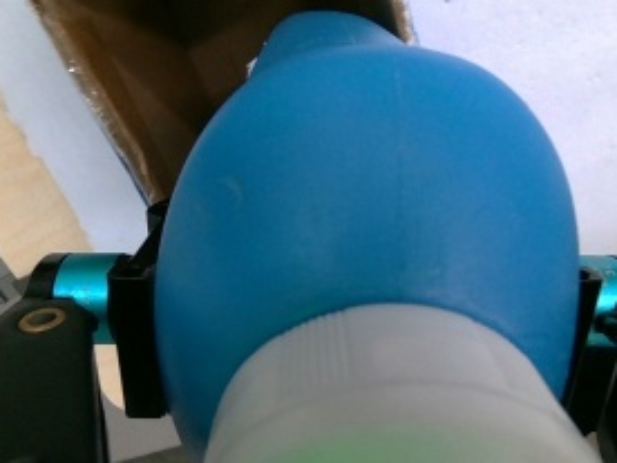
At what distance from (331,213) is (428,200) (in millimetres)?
13

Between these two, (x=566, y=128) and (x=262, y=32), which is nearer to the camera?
(x=262, y=32)

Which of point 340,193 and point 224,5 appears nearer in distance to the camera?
point 340,193

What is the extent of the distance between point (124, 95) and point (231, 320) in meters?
0.131

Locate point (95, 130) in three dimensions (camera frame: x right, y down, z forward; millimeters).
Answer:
(-140, -66, 311)

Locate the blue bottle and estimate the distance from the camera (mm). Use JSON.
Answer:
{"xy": [367, 209], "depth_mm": 65}

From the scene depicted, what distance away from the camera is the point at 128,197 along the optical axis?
33.1 centimetres

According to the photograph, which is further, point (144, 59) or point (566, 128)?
point (566, 128)

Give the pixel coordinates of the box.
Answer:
(184, 52)

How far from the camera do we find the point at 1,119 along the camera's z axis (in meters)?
0.305

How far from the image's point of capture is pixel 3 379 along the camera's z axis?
59mm

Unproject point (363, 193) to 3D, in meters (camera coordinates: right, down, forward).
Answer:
(0.007, -0.005, 0.065)

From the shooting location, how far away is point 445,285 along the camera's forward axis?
64 millimetres

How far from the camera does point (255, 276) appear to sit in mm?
66

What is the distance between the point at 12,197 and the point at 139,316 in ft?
1.004

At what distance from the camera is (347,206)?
0.065 m

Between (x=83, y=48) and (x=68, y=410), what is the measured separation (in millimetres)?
127

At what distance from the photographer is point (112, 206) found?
0.334 metres

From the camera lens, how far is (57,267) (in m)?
0.088
